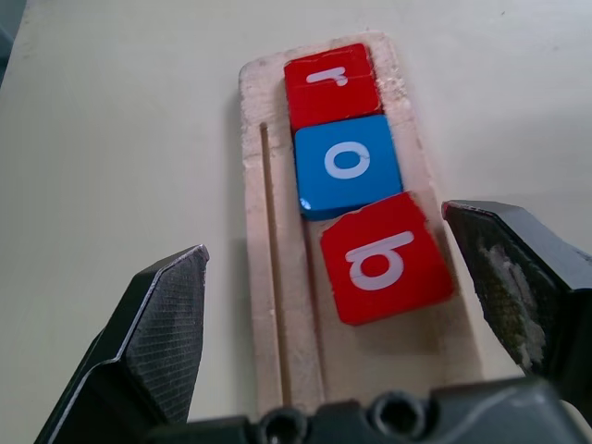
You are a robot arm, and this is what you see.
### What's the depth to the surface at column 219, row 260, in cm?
11.8 cm

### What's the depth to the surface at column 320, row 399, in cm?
9.5 cm

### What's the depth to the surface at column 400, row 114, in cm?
12.1 cm

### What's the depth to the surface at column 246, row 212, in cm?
12.1 cm

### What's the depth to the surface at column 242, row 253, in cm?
11.8 cm

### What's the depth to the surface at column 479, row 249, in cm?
8.4 cm

